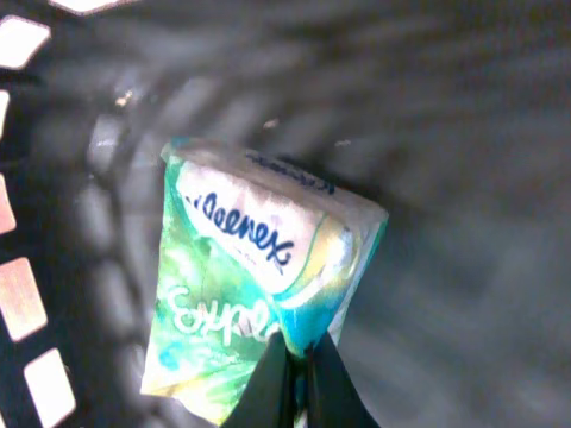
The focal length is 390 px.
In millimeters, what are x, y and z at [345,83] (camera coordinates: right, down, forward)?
(16, -35, 104)

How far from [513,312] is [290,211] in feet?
0.256

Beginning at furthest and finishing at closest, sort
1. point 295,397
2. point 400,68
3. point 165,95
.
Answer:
point 165,95 > point 400,68 > point 295,397

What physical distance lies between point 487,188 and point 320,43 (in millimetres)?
60

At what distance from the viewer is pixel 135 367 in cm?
15.2

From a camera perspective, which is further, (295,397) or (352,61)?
(352,61)

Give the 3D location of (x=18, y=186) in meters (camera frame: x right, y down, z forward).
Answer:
(-0.084, -0.009, 0.125)

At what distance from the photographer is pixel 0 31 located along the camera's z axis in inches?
4.00

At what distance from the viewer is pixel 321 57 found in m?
0.103

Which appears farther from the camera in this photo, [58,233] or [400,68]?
[58,233]

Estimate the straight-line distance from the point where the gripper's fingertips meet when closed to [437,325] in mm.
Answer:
48

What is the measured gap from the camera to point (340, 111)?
106 millimetres

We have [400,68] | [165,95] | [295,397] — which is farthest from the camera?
[165,95]

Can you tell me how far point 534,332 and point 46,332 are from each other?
0.157 meters

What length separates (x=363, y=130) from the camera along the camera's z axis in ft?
0.349

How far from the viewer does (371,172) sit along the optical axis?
0.109 meters

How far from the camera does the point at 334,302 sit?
81 millimetres

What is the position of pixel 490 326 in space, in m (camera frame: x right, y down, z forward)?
(0.062, 0.034, 0.112)

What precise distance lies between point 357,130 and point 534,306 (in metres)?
0.072

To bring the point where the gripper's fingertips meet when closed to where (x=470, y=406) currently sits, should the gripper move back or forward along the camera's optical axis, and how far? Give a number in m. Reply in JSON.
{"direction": "forward", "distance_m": 0.026}

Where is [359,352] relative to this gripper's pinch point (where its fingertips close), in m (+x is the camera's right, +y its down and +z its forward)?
(0.021, 0.012, 0.032)

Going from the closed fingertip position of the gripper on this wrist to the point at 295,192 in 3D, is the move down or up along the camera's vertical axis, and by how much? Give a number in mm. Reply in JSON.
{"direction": "up", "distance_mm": 39}

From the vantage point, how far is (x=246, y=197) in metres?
0.083

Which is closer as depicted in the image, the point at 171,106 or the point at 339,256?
the point at 339,256

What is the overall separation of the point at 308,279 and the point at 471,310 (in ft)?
0.207

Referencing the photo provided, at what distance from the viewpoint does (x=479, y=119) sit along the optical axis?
0.098 m

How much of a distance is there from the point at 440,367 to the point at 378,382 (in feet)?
0.069
